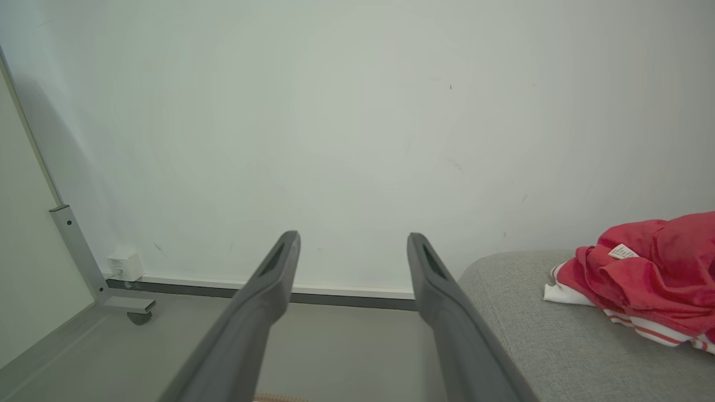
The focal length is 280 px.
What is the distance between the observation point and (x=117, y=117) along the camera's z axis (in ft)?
2.330

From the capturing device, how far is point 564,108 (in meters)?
0.528

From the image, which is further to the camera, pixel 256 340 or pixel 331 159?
pixel 331 159

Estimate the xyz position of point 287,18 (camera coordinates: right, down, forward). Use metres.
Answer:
(-0.142, -0.422, 0.550)

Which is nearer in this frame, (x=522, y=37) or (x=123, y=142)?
(x=522, y=37)

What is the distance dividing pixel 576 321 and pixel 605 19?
1.793 ft

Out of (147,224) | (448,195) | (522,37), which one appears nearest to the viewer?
(522,37)

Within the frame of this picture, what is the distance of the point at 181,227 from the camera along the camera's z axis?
82.2 centimetres

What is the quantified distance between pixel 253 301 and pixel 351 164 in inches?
23.67

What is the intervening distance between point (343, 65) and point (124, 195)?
29.98 inches

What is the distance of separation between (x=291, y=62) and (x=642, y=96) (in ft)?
2.314

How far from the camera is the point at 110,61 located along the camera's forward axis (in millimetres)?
651

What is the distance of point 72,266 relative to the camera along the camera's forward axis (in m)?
0.729

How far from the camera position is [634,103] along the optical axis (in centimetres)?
50.0

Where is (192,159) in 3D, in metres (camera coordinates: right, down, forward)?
(-0.440, -0.169, 0.723)

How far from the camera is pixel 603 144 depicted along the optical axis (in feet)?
1.775

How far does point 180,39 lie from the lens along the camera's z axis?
60.2 centimetres

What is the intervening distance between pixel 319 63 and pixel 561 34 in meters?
0.467

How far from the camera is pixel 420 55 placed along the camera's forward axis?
53.7 cm

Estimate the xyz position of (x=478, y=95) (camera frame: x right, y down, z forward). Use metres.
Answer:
(0.246, -0.259, 0.548)

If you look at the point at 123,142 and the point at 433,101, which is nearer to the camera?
the point at 433,101

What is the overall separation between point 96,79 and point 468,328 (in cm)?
101.6

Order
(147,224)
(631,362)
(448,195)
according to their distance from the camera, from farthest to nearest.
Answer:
(147,224) > (448,195) > (631,362)
